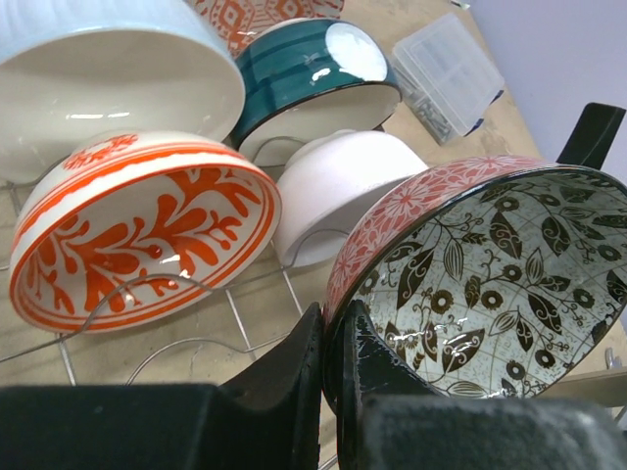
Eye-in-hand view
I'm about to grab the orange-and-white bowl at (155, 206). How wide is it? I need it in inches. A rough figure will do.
Something like 4 in.

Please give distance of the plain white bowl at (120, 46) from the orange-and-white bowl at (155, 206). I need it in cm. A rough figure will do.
The distance is about 8 cm.

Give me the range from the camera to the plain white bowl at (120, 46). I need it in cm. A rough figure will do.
I'd say 17 cm.

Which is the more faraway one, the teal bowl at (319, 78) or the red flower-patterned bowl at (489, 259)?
The teal bowl is further away.

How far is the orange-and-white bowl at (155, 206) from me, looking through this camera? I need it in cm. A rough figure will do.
Depth: 22 cm.

